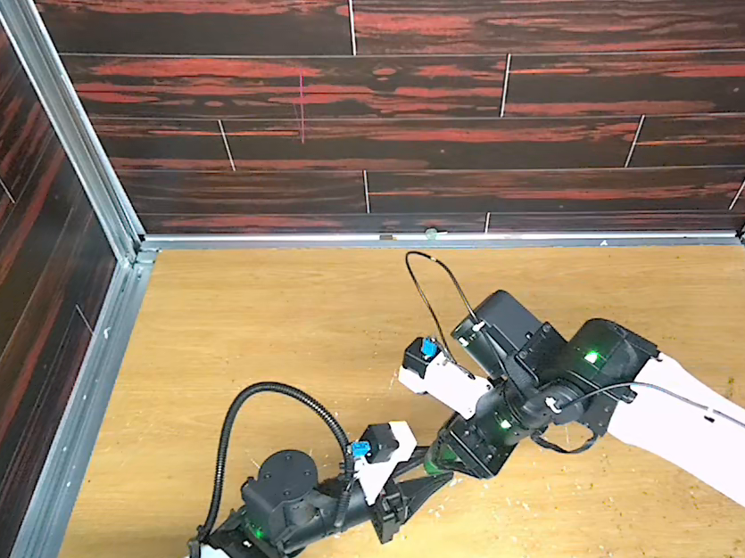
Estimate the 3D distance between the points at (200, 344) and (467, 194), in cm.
53.1
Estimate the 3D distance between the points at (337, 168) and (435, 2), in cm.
33.9
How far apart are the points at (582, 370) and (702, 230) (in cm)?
85.6
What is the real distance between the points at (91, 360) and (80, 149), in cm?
35.2
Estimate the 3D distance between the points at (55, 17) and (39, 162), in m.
0.210
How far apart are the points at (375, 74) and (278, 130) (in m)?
0.190
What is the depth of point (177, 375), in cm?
104.1
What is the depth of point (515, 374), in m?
0.560
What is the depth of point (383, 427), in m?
0.661
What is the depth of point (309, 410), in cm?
64.3
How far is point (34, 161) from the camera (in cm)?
97.1
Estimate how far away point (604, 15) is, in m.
0.909
